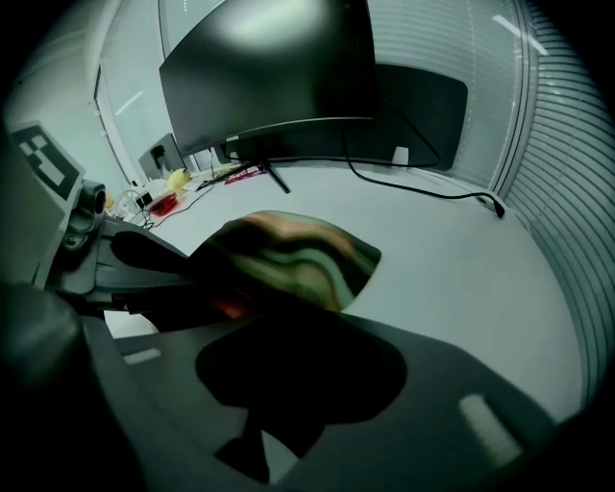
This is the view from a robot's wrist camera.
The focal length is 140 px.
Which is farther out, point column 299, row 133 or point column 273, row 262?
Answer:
point column 299, row 133
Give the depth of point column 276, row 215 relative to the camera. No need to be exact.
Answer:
8 inches
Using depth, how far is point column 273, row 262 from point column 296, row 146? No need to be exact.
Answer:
15 inches
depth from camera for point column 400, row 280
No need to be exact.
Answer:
5 inches
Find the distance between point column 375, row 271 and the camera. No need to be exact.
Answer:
5 inches
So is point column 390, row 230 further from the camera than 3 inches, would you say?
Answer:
yes
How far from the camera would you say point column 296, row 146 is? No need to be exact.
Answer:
15 inches
